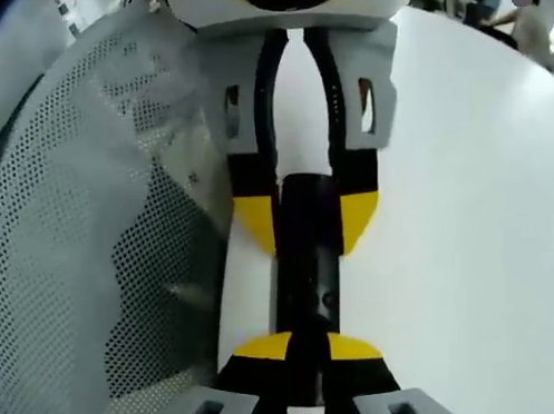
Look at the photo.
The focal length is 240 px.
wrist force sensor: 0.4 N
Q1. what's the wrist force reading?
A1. The wrist force sensor reads 0.4 N.

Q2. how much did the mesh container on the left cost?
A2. Can't tell from a photo.

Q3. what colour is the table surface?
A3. The table surface is white.

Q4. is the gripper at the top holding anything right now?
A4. Yes, its fingers are on either side of a black cylindrical object.

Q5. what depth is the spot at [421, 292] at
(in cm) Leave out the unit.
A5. 12.7

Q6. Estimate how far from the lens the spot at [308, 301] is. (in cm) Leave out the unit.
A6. 12.3

